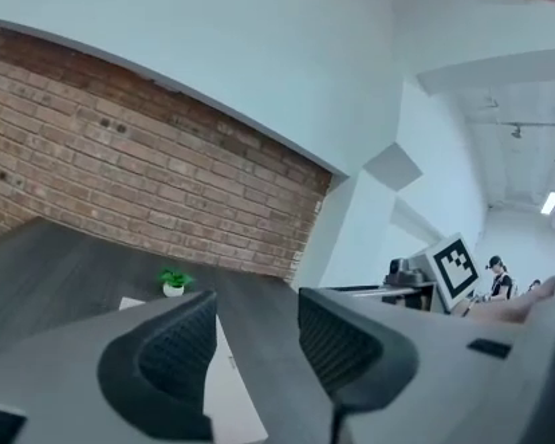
Prompt: Could you check which is nearer to the camera, the spot at pixel (x=244, y=175) or the spot at pixel (x=164, y=40)?
Response: In this photo, of the spot at pixel (x=244, y=175) and the spot at pixel (x=164, y=40), the one closer to the camera is the spot at pixel (x=164, y=40).

Prompt: In terms of distance to the camera, which is greater: the spot at pixel (x=240, y=329) or the spot at pixel (x=325, y=145)?
Response: Seen from the camera, of the spot at pixel (x=240, y=329) and the spot at pixel (x=325, y=145) the further one is the spot at pixel (x=325, y=145).

Prompt: How far is the spot at pixel (x=164, y=40) located from the spot at pixel (x=363, y=152)? Roughly is fine.
Response: Going straight from the spot at pixel (x=164, y=40) to the spot at pixel (x=363, y=152) covers 104 cm.

Prompt: How far would I have to move to get from the spot at pixel (x=240, y=329) to the spot at pixel (x=244, y=175) in a straight line? Roughly is fine.
Response: In the real scene, the spot at pixel (x=240, y=329) and the spot at pixel (x=244, y=175) are separated by 63 cm, point to point.

Prompt: Can you see whether the spot at pixel (x=363, y=152) or the spot at pixel (x=149, y=228) is farther from the camera?
Response: Of the spot at pixel (x=363, y=152) and the spot at pixel (x=149, y=228), the one with the larger depth is the spot at pixel (x=363, y=152).

Prompt: the camera and the spot at pixel (x=275, y=354) less than 30 cm apart?
Response: no

